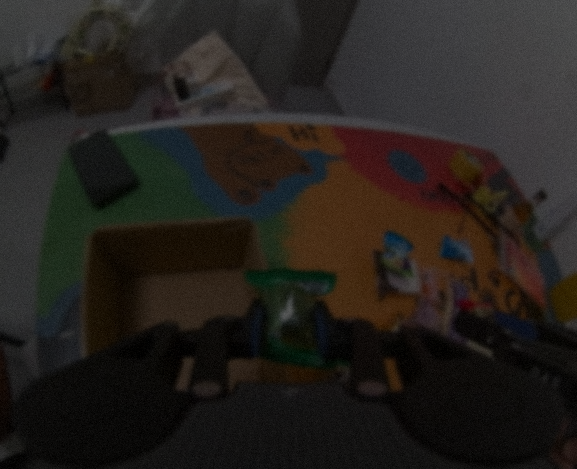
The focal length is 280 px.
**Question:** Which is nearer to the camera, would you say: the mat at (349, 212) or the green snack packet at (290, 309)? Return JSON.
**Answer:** {"value": "green snack packet"}

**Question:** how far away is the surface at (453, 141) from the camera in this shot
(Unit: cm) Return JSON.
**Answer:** {"value_cm": 68.3}

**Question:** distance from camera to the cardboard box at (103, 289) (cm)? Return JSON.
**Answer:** {"value_cm": 22.0}

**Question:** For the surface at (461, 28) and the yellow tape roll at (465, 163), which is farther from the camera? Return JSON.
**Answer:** {"value": "surface at (461, 28)"}

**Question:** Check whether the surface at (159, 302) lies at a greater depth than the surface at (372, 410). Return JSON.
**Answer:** {"value": true}

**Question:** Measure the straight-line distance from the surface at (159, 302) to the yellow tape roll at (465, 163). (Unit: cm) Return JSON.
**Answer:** {"value_cm": 65.8}

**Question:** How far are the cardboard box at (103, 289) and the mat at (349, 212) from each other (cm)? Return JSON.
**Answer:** {"value_cm": 35.0}

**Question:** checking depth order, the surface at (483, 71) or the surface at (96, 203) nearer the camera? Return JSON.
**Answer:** {"value": "surface at (96, 203)"}

